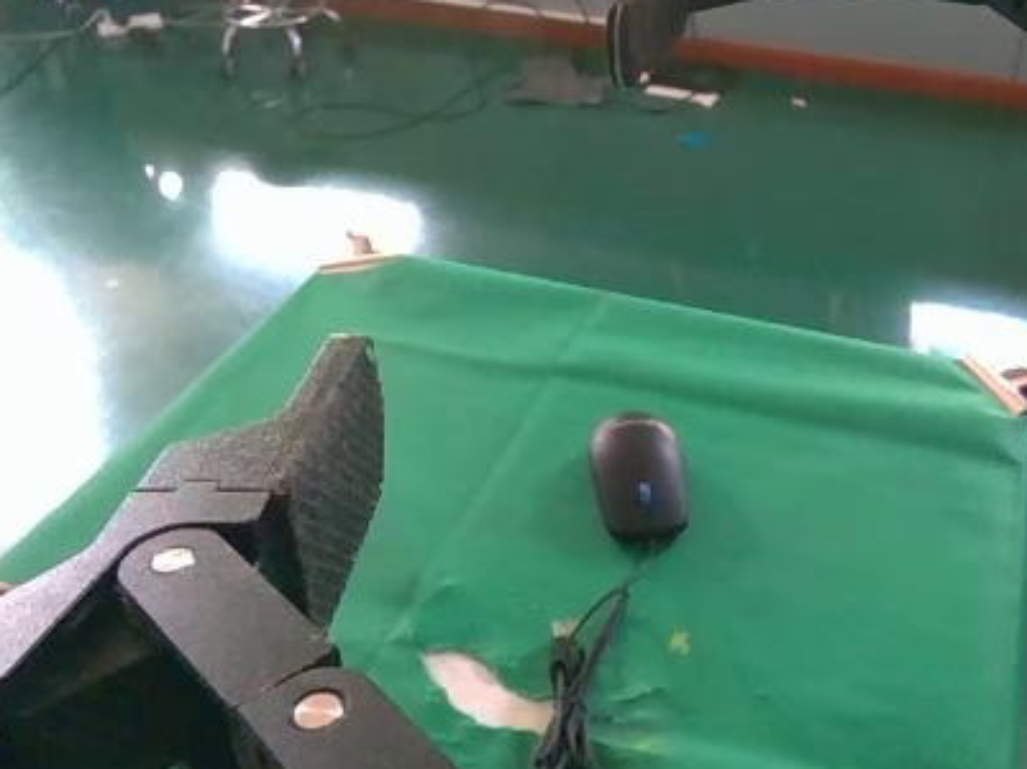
> What's the camera's distance to the mouse located at (636, 460)?
66.9 centimetres from the camera.
> Does the mouse located at (636, 460) fit in 3 centimetres of space side to side? (Y/N)
N
> How long is the mouse located at (636, 460), measured along its longest visible side?
My estimate is 7.7 centimetres.
